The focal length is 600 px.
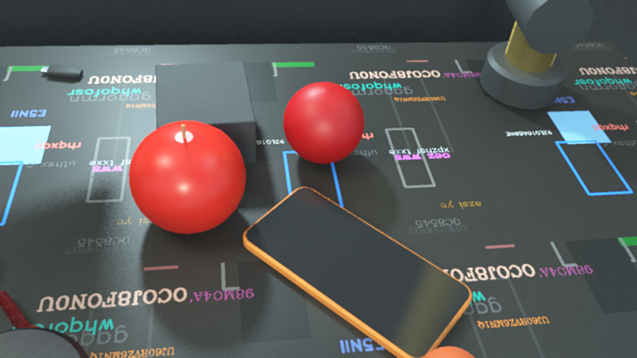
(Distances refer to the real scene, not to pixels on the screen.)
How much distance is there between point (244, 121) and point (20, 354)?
8.89 inches

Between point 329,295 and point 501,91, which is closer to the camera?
point 329,295

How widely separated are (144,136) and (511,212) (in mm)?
313

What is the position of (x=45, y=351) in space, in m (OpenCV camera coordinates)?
(-0.150, 0.095, 0.333)

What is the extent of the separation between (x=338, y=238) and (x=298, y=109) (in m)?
0.107

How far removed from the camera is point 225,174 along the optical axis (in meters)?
0.408

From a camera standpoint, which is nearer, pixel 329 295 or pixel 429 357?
pixel 429 357

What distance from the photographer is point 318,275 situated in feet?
1.366

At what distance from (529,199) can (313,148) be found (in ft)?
0.603

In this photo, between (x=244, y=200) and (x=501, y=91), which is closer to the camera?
(x=244, y=200)

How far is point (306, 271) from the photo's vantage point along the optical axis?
418 mm

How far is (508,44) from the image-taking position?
0.582 meters

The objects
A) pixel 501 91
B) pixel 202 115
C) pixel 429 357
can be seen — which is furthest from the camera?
pixel 501 91

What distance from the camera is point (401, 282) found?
0.418 meters

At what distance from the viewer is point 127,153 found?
501 millimetres

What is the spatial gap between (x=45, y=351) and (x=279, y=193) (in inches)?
8.21

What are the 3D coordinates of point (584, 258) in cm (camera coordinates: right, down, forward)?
(20.1, 6.0, 45.7)

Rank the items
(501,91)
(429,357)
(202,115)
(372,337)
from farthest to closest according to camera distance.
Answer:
(501,91)
(202,115)
(372,337)
(429,357)

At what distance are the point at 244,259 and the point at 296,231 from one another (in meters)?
0.043

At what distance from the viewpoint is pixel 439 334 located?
39.0cm

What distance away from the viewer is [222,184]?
0.406 metres

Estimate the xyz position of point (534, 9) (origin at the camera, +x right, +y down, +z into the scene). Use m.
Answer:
(0.185, -0.145, 0.515)

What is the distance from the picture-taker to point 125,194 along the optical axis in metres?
0.468
